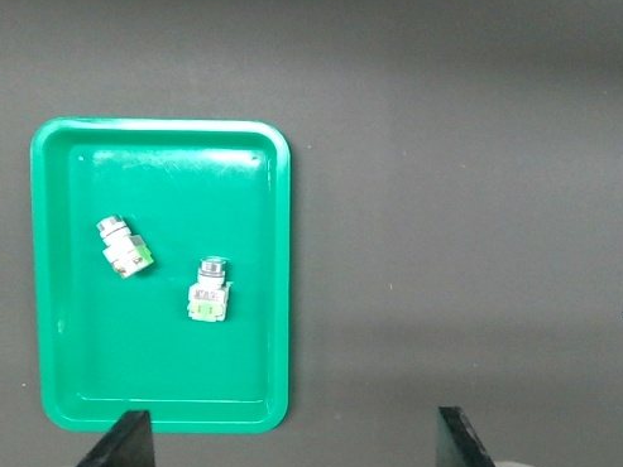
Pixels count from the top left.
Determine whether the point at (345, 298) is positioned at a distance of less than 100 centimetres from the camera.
yes

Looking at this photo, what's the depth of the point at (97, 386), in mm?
Roughly 550 millimetres.

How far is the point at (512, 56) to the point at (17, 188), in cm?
My estimate is 55.0 centimetres.

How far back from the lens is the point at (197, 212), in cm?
It's 53.7 centimetres away.

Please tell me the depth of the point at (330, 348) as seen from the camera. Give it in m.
Depth: 0.543 metres.

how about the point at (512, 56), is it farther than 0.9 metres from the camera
no

